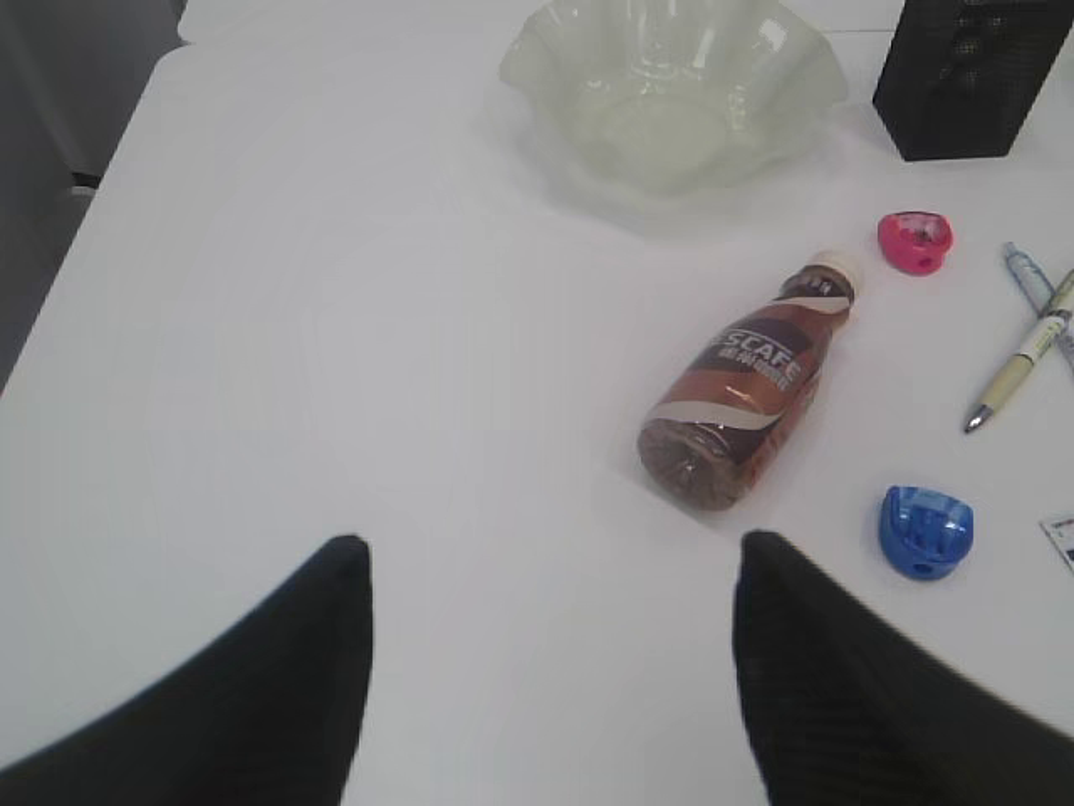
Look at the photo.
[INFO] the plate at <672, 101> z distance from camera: 60 centimeters
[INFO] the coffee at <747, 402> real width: 5 centimeters
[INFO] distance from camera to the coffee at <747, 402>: 37 centimeters
